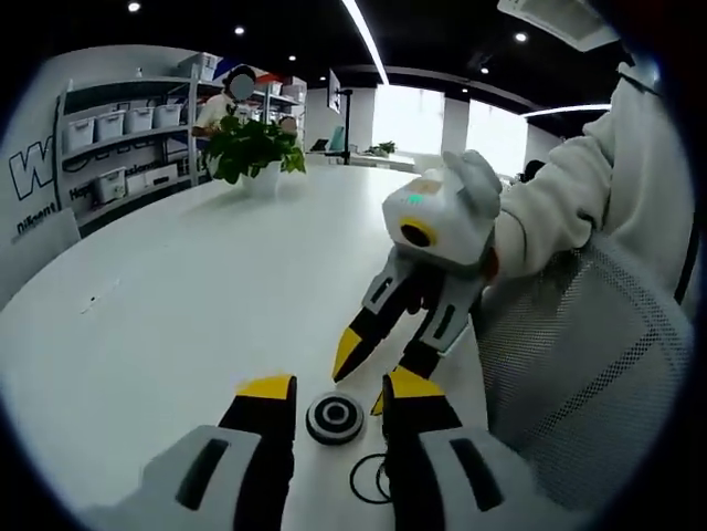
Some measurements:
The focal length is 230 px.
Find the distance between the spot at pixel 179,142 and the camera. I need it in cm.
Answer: The camera sees the spot at pixel 179,142 at a depth of 192.9 cm.
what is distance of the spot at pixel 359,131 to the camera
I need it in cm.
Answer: Looking through the camera, the spot at pixel 359,131 is about 476.9 cm away.
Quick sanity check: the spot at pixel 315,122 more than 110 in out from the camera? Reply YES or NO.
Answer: YES
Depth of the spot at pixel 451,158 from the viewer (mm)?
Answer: The camera is separated from the spot at pixel 451,158 by 134 mm.
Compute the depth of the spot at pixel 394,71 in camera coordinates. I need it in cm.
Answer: From the viewpoint of this photo, the spot at pixel 394,71 is 356.9 cm away.
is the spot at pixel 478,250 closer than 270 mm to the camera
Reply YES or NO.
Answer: YES
